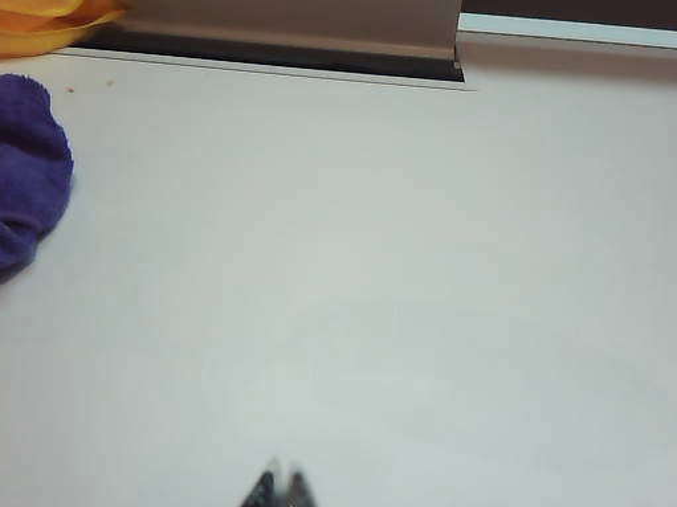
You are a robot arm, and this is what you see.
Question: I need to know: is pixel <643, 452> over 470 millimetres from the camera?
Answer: no

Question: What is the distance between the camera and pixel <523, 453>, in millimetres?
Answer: 236 millimetres

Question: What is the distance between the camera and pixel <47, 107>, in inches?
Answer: 13.9 inches

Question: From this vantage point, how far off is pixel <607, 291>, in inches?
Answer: 12.5 inches

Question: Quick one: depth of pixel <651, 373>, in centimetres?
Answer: 27.4 centimetres

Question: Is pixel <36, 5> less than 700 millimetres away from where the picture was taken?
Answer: yes

